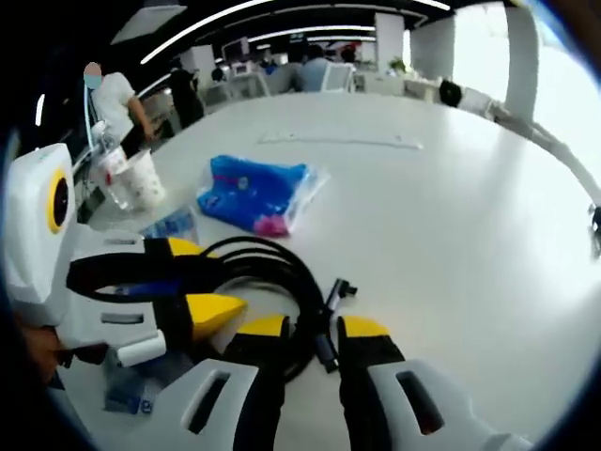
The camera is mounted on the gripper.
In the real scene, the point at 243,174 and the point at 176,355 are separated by 7.7 inches, point to point.
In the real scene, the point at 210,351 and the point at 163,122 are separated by 168.8 inches, point to point.
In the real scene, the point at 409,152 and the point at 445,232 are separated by 6.7 inches, point to point.
